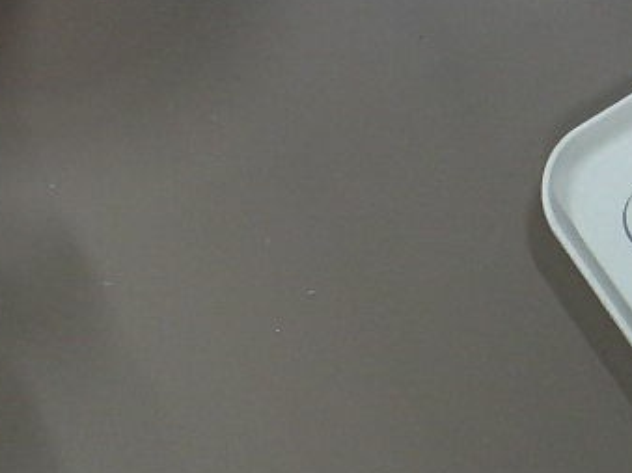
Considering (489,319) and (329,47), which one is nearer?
(489,319)

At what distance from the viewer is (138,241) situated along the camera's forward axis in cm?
38.6

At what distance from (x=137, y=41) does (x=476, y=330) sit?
0.669 ft

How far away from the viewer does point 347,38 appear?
401 millimetres

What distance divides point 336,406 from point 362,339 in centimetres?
3.0

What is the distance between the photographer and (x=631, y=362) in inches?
14.45

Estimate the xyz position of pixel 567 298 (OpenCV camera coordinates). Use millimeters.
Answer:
(109, 27, 374)

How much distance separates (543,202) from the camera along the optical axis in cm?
36.9

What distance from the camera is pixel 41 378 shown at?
0.377 meters

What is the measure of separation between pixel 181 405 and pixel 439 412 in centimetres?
10.9

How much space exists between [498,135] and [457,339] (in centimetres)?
9.4

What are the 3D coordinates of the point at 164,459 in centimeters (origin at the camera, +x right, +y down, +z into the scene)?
(-6.3, 9.4, 36.8)

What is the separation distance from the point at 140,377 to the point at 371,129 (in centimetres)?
14.9

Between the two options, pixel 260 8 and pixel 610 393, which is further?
pixel 260 8

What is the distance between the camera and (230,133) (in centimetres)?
39.4

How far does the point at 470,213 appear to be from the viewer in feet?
1.255

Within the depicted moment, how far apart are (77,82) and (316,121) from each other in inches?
4.43

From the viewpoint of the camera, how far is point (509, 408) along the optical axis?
0.366m

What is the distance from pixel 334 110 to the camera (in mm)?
394

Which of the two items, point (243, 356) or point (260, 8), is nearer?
point (243, 356)

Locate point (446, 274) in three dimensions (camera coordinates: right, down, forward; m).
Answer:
(0.057, 0.017, 0.378)
